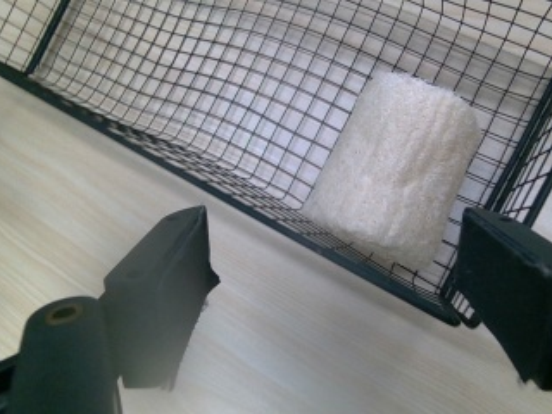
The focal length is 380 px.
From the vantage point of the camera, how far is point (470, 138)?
159 mm

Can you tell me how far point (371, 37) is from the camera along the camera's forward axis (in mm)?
230

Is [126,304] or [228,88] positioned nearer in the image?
[126,304]

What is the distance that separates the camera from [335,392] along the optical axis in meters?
0.212

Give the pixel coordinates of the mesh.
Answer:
[194, 104]

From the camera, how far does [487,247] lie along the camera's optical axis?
8.2cm

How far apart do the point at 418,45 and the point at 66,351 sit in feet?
0.766

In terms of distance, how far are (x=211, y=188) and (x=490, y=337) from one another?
16.2cm

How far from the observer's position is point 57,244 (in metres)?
0.297

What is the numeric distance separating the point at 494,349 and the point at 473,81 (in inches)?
5.80

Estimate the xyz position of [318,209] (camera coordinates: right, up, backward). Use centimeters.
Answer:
(1.9, -0.1, -16.5)

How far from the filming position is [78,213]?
0.295 m

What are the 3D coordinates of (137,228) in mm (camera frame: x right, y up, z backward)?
(-98, -15, -274)

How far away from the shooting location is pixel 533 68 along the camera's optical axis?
19.7 cm

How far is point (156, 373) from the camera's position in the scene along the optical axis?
70 millimetres

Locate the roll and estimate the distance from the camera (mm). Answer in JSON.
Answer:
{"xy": [397, 181], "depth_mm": 153}

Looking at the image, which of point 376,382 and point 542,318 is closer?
point 542,318

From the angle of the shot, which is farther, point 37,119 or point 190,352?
point 37,119

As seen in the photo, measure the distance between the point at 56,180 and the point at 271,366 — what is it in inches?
8.77
